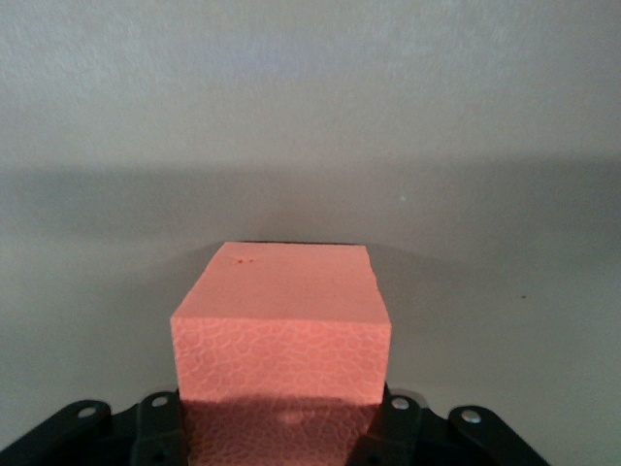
Depth comparison of pixel (344, 111) and pixel (116, 399): the farther is pixel (116, 399).
From the camera's viewpoint, the farther of pixel (294, 379) and pixel (404, 154) is pixel (404, 154).
Pixel (40, 163) appears at a camera distance of 156 millimetres.
The photo places pixel (512, 47) at a depth of 140 millimetres.
The segment joining pixel (294, 379) and pixel (512, 47) has a length of 142 millimetres.
The photo places pixel (475, 93) at a depth of 146 millimetres.
A string stretched from pixel (40, 163) to pixel (344, 111) would measure 128 millimetres.
